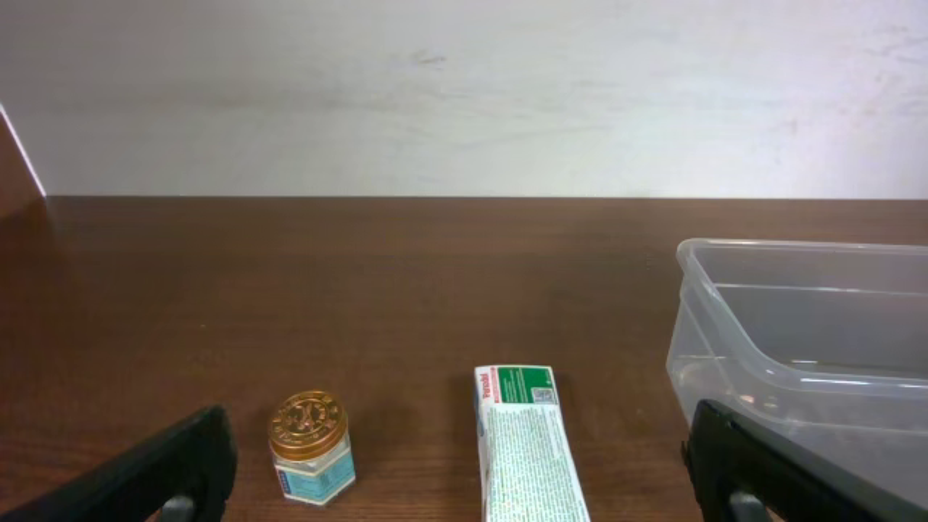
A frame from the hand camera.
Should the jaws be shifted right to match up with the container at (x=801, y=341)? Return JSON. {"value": true}
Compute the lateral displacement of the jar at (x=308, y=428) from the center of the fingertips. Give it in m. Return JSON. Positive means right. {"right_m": -0.080}
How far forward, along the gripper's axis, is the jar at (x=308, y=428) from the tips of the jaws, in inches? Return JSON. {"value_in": 4.3}
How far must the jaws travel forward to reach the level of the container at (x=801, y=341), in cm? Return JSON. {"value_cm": 21.1}
